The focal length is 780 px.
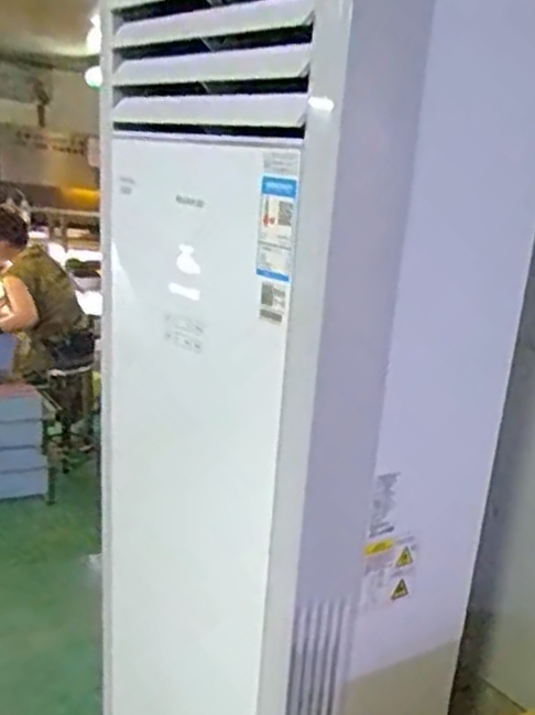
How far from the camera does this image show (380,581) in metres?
1.084

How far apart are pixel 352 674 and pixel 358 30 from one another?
0.854 m

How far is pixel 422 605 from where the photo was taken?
116.1 cm

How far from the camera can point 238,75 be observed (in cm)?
109.8

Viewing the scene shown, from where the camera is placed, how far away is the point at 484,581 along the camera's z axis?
54.15 inches

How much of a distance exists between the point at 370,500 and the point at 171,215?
52.1 cm

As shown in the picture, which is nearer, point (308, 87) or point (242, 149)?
point (308, 87)

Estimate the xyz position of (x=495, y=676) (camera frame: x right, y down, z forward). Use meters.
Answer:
(0.421, 0.588, 1.326)

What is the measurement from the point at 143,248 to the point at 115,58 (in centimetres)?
30.4

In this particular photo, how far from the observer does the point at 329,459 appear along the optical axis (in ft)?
3.383

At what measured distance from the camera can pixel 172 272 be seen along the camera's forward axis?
122.8 centimetres

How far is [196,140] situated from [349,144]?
0.296 meters

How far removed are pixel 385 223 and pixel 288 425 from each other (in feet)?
0.938

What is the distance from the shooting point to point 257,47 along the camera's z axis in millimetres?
1066

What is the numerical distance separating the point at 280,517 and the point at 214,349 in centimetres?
28.6

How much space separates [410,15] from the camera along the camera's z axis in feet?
3.015

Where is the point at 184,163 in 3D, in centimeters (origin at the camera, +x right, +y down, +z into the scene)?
(-11.1, -26.3, 117.7)

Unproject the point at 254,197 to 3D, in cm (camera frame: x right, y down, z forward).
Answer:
(-1.1, -19.7, 105.3)

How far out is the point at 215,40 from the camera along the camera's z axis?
1.132m
